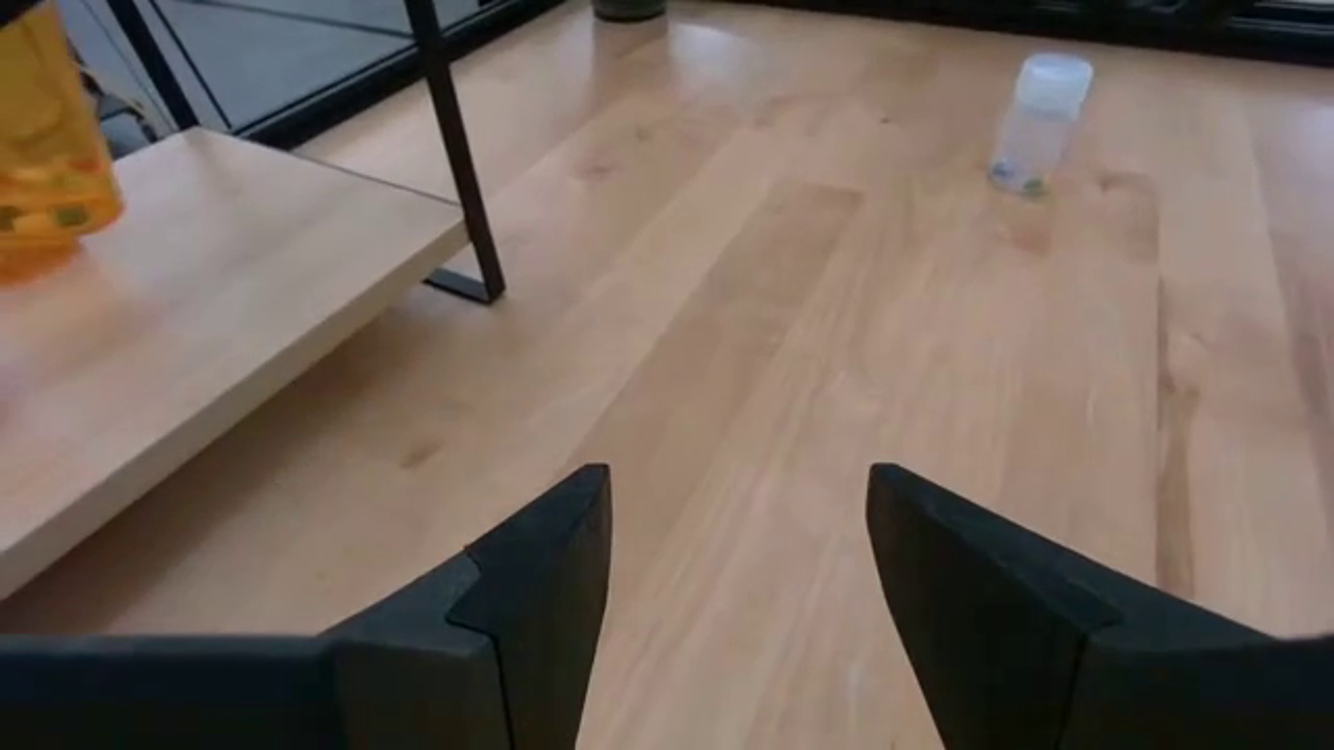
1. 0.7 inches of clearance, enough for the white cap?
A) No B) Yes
A
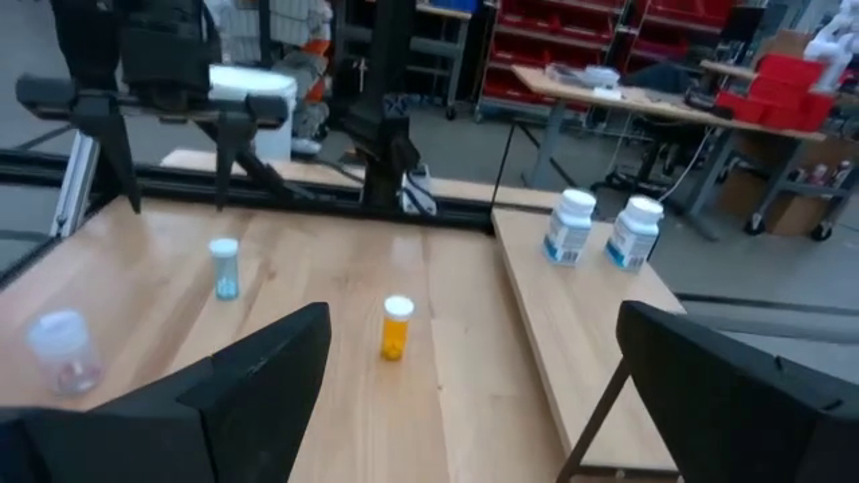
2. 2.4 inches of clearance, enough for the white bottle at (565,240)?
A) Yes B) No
A
